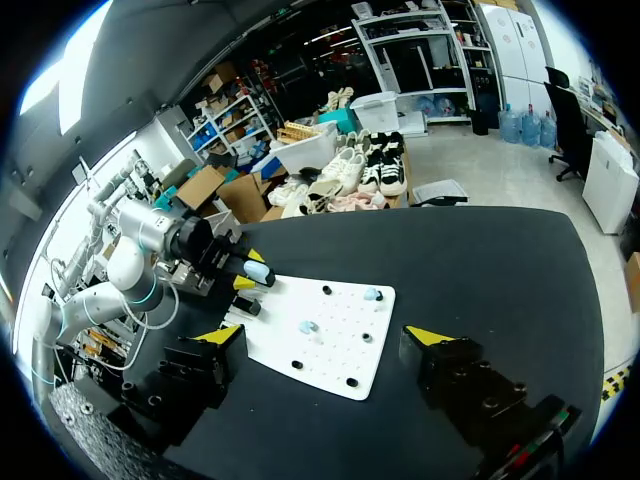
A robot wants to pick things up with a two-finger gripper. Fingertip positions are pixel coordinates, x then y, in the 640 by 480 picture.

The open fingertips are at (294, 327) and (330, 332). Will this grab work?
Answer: Yes

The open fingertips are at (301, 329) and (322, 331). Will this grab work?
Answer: Yes

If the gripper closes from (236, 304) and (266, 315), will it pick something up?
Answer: Yes

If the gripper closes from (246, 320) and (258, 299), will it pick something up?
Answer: Yes

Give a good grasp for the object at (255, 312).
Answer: [[235, 311], [268, 304]]

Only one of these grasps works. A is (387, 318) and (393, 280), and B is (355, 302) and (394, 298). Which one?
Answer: B

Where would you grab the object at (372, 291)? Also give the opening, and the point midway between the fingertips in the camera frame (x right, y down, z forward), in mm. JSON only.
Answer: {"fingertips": [[373, 318], [377, 281]], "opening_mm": 57, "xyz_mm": [69, 65, 273]}

